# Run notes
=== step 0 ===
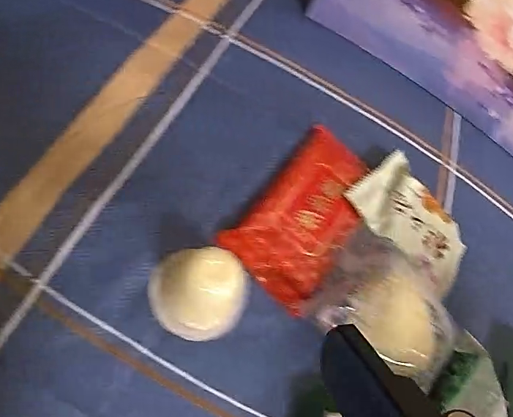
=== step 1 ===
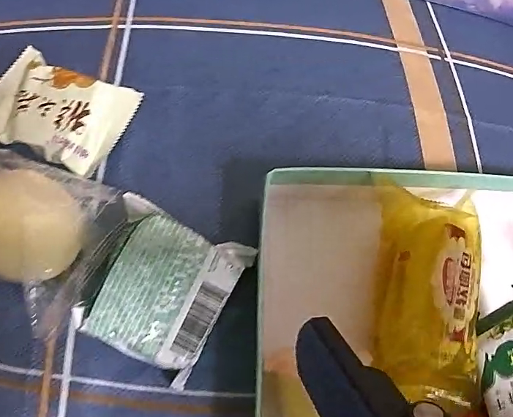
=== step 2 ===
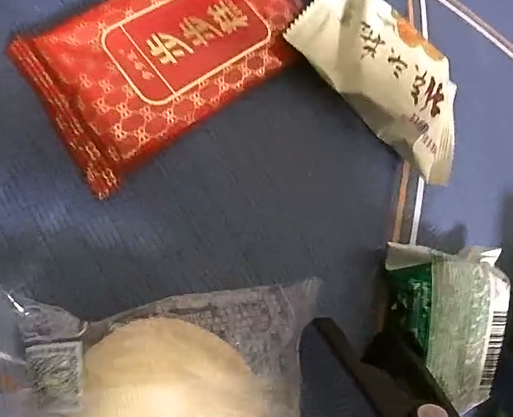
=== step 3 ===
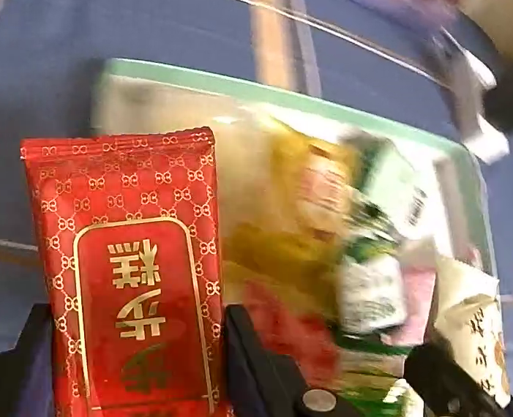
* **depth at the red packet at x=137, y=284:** 11.4 cm
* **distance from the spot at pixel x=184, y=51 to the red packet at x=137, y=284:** 21.4 cm
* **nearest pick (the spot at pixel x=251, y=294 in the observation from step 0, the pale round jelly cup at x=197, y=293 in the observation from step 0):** the pale round jelly cup at x=197, y=293 in the observation from step 0
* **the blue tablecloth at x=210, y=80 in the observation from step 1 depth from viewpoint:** 26.5 cm
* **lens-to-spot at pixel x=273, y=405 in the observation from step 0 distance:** 21.0 cm
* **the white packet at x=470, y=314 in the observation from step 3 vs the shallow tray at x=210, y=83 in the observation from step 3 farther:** the shallow tray
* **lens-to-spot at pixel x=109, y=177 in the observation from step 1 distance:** 23.1 cm
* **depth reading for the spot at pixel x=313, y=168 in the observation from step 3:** 23.5 cm
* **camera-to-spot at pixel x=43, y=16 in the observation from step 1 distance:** 27.2 cm
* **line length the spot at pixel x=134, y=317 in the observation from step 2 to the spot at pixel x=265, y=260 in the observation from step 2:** 4.8 cm
